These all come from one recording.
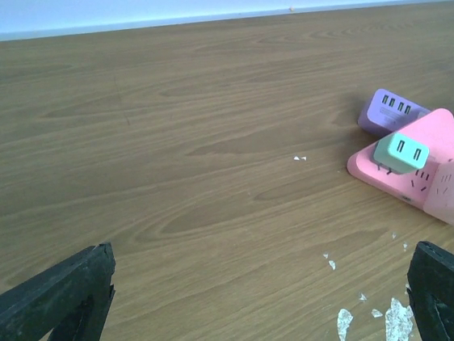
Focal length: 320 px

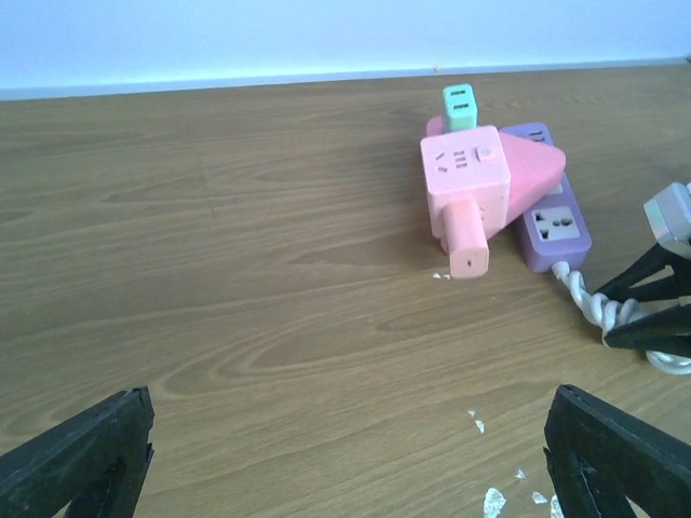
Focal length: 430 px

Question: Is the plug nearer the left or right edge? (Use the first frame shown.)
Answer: Right

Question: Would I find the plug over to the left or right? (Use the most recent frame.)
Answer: Right

